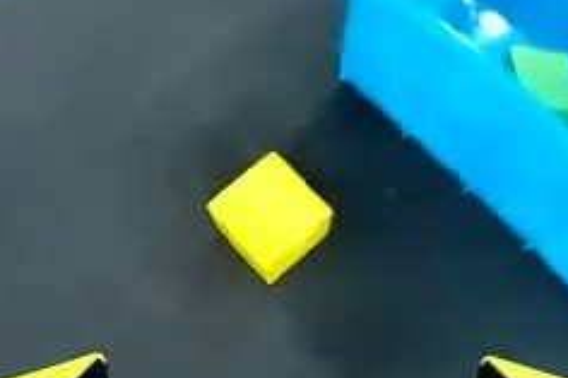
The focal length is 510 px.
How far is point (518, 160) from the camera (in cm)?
16.0
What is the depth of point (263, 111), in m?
0.217
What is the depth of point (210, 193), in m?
0.202
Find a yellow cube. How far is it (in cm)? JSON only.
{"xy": [268, 217], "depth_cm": 16.7}
